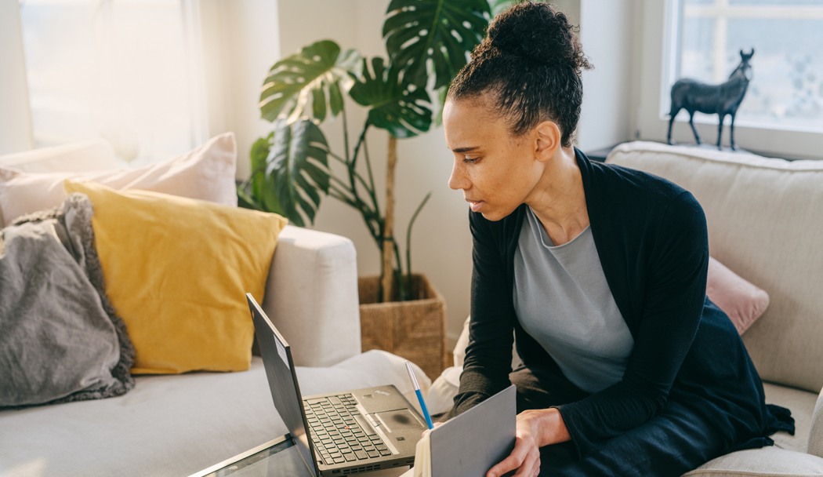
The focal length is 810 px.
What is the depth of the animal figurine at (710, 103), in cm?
216.0
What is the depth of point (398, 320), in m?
2.412
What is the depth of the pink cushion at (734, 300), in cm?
156.5
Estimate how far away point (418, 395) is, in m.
1.071
